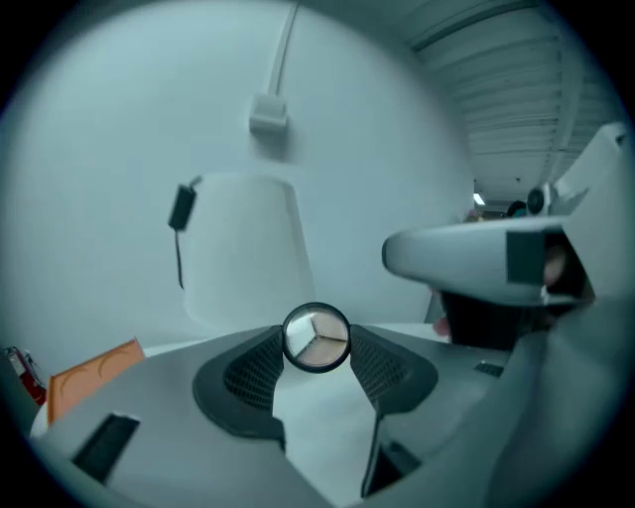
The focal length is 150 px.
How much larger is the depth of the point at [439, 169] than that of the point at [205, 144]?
roughly 39.7 centimeters
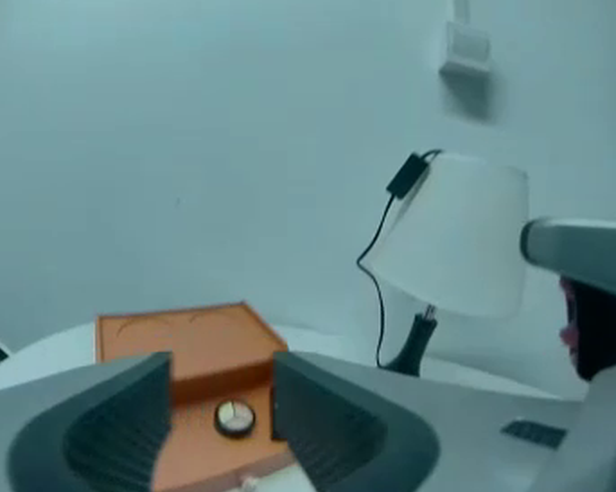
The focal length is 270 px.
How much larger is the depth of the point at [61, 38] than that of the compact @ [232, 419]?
roughly 13.6 centimeters
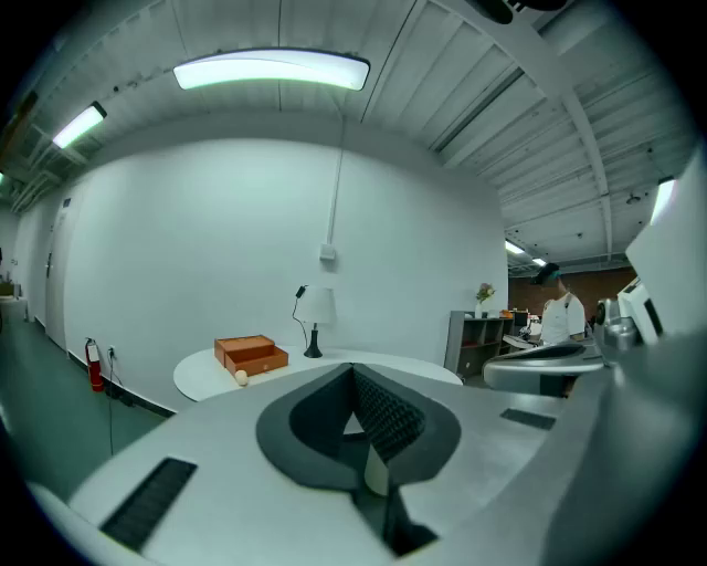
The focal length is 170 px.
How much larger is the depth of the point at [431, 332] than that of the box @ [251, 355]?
roughly 48.0 centimeters
